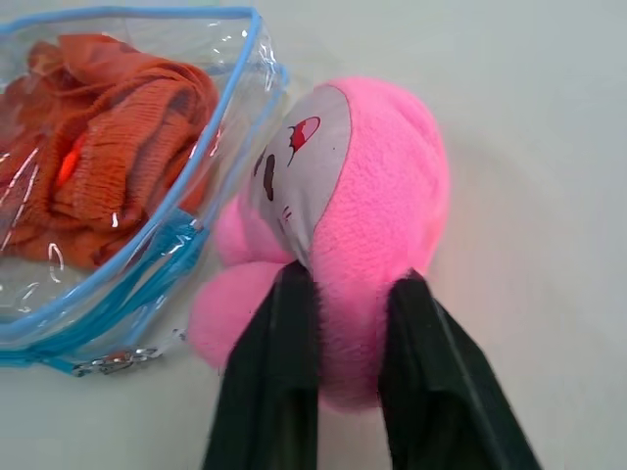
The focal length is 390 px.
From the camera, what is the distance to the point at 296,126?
0.11m

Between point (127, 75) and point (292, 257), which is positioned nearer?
point (292, 257)

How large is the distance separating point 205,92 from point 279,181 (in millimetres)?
122

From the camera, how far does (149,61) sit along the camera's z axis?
196 millimetres

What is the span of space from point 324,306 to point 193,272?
11.0 cm

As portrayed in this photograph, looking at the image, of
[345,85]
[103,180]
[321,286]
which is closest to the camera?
[321,286]

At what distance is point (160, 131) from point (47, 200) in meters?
0.06

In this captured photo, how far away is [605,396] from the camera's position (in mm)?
121

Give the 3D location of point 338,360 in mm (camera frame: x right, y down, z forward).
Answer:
(6, 25, 77)

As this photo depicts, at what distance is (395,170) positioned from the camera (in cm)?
8.8

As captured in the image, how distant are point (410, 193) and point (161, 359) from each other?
0.13 metres

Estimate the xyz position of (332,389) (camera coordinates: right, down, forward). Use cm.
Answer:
(0.5, 3.2, 7.9)

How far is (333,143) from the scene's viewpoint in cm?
9.1

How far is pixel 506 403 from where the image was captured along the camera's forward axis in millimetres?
60

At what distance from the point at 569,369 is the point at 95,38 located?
27.2cm

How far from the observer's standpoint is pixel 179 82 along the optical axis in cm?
18.8

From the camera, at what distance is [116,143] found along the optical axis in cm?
16.9

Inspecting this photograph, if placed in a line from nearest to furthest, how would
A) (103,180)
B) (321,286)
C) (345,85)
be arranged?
(321,286), (345,85), (103,180)

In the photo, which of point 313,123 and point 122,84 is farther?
point 122,84

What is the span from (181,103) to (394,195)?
0.14 metres

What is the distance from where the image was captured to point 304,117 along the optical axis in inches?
4.24

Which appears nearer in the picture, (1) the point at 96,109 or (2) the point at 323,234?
(2) the point at 323,234

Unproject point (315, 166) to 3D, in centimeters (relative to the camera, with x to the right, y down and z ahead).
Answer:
(0.2, -1.6, 9.1)
